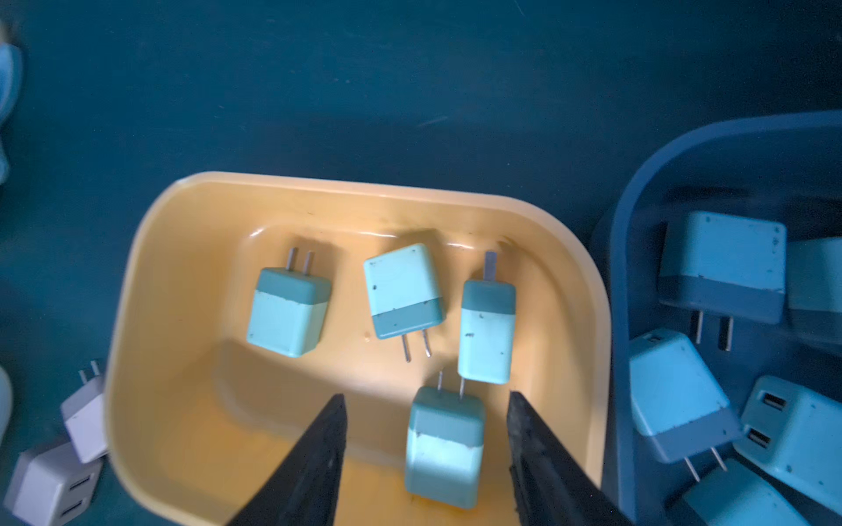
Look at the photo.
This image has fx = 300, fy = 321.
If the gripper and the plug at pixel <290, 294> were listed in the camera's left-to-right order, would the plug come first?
yes
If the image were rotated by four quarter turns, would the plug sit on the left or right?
left
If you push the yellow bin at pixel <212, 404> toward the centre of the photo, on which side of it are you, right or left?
left
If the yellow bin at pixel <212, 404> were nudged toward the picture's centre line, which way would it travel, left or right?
right
